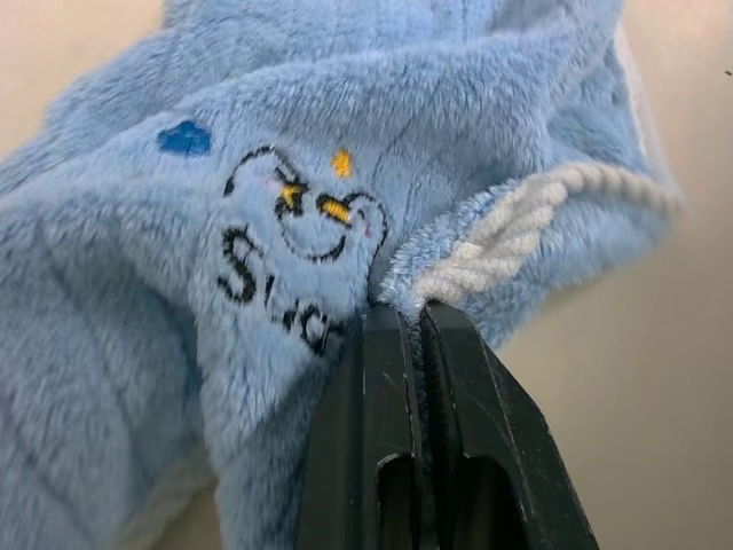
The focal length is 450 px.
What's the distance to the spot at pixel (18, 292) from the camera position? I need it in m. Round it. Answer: 0.07m
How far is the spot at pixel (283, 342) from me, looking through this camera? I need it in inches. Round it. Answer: 3in
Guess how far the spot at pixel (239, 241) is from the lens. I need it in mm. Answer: 79mm
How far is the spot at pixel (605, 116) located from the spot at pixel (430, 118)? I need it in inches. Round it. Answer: 2in
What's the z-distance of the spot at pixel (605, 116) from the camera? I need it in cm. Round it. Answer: 12cm
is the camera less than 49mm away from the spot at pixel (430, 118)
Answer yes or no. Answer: no
